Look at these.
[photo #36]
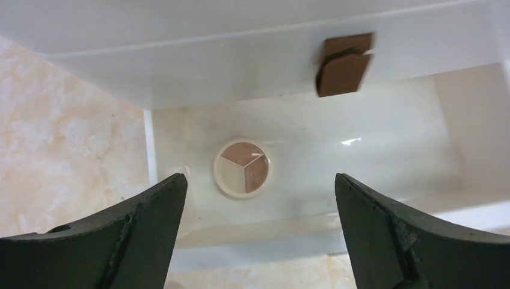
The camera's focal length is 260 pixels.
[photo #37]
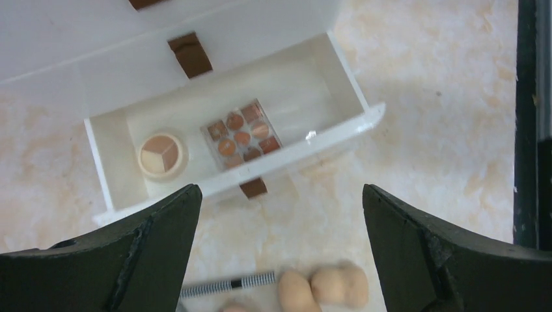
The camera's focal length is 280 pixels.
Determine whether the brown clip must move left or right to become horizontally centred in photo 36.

Left.

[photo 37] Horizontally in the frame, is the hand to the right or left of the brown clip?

Right.

